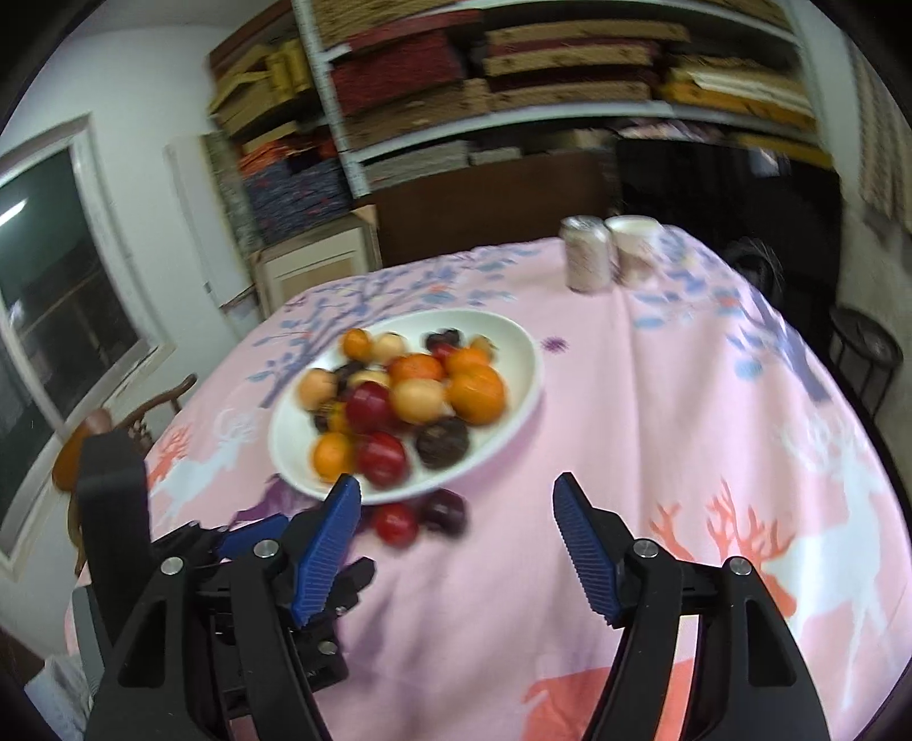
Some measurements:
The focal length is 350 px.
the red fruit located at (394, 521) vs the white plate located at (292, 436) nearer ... The red fruit.
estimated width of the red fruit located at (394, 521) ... 0.030 metres.
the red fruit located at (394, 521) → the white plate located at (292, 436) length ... 0.159 metres.
